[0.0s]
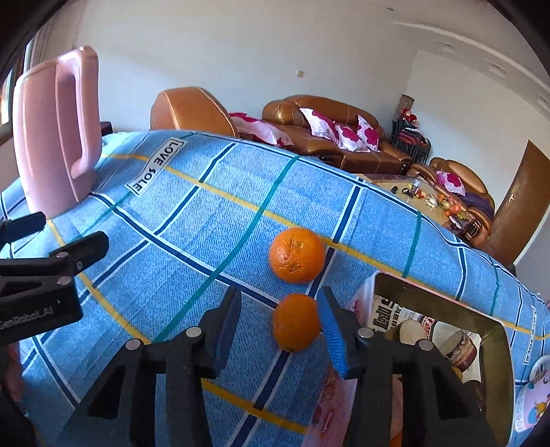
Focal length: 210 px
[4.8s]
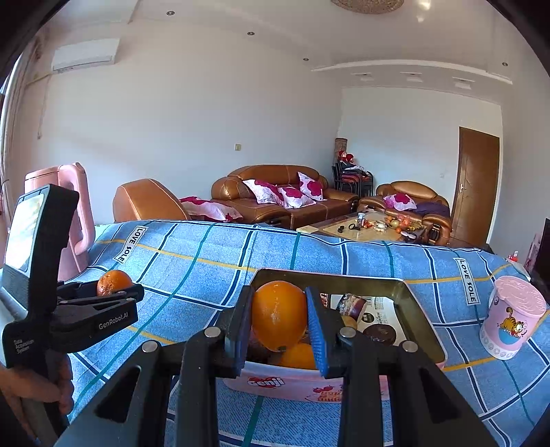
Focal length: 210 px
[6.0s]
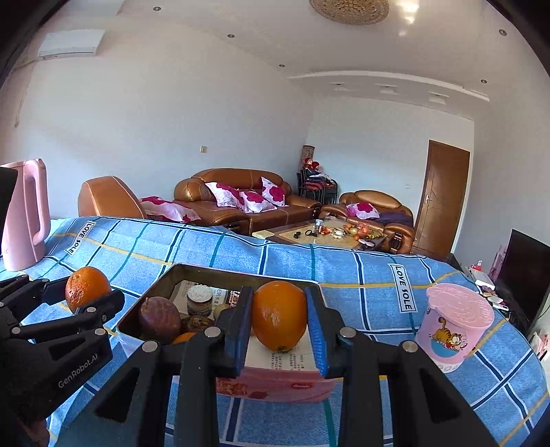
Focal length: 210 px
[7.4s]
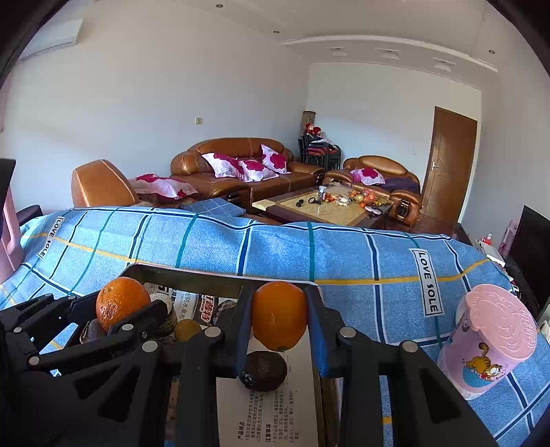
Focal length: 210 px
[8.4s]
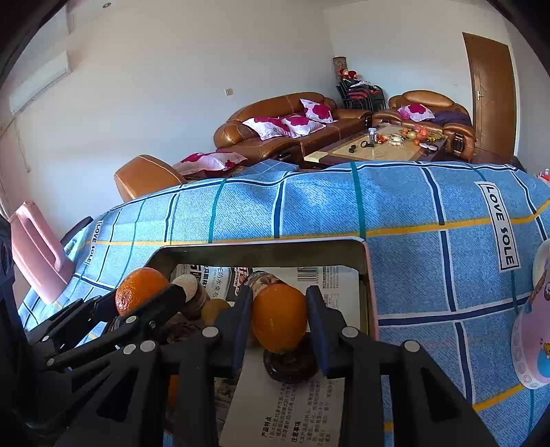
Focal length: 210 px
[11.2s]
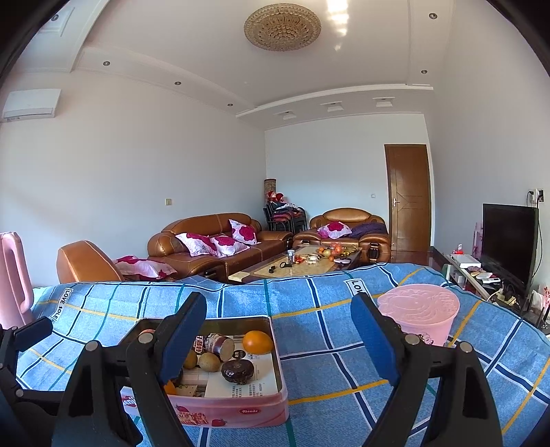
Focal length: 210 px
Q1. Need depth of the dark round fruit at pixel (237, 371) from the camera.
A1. About 7.6 inches

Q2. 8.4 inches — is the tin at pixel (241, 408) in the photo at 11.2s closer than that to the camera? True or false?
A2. True

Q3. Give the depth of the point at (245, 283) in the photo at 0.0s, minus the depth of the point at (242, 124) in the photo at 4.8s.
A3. -94.1 inches

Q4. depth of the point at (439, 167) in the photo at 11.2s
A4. About 113.5 inches

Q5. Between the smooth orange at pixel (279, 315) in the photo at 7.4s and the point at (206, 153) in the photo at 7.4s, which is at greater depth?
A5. The point at (206, 153) in the photo at 7.4s

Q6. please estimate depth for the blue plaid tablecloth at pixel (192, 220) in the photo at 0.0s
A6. About 7.9 inches

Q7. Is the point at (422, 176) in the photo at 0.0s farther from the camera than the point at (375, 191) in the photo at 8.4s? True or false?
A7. True

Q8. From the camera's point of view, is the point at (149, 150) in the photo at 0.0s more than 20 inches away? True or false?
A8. False

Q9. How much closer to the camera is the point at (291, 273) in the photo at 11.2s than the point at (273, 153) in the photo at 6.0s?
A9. 81.7 inches

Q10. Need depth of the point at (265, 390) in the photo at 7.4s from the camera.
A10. About 4.9 inches

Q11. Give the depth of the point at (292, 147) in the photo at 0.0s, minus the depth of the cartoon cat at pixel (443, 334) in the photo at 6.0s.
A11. 54.8 inches

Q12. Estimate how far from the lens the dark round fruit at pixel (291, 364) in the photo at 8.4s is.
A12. About 4.1 inches

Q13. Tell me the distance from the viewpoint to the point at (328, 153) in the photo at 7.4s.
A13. About 138.8 inches

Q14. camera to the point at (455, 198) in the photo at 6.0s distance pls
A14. About 115.4 inches

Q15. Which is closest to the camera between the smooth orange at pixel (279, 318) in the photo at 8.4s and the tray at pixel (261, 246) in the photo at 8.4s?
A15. The smooth orange

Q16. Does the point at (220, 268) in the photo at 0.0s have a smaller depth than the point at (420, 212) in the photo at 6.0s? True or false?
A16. True

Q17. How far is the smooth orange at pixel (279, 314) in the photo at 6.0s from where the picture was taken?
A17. About 3.9 inches

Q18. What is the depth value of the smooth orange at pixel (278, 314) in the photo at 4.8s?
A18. About 3.9 inches

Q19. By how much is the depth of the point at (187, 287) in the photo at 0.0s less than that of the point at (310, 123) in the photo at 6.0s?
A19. 161.5 inches

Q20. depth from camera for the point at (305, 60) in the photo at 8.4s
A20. About 103.3 inches

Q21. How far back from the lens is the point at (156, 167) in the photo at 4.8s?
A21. About 76.5 inches

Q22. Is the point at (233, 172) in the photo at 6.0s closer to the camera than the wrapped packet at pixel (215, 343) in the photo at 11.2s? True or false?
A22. False

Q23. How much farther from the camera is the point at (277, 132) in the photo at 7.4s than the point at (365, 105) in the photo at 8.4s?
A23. 27.2 inches

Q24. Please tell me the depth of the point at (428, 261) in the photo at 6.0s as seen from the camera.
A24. About 13.7 inches

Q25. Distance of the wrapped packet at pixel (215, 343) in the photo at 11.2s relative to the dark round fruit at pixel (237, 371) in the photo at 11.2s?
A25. About 2.2 inches

